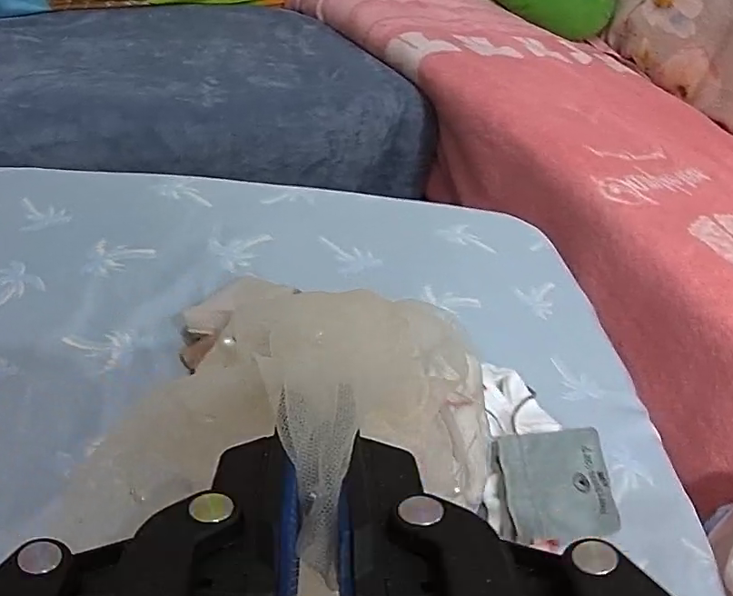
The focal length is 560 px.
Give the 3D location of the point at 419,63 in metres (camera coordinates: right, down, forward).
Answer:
(0.080, -0.337, 0.756)

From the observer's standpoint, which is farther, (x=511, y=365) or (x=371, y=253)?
(x=371, y=253)

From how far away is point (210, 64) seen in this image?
2.231 ft

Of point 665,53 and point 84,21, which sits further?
point 665,53

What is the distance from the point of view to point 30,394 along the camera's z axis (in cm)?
28.1

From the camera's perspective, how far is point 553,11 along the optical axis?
3.499ft

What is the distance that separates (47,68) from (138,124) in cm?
17.5

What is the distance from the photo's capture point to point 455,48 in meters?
0.769

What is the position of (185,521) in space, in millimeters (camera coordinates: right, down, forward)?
(-26, 33, 75)

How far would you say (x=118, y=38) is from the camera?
2.247ft

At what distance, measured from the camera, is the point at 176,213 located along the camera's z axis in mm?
428

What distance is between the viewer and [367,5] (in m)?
0.855

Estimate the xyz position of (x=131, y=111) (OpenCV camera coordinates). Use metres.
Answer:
(-0.255, -0.202, 0.545)

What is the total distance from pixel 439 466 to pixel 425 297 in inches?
11.09

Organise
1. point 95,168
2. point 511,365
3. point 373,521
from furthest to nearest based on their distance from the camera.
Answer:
point 95,168 > point 511,365 > point 373,521

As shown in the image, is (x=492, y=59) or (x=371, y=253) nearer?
(x=371, y=253)

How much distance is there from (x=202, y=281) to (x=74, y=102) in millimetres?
309

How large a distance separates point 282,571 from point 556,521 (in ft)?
0.900

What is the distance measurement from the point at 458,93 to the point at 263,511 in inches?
28.14

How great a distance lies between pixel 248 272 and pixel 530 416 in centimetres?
22.2

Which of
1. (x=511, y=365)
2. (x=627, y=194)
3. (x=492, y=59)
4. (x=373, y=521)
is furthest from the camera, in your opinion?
(x=492, y=59)

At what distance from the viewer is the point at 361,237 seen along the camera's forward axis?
0.463 metres

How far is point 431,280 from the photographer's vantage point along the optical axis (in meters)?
0.446
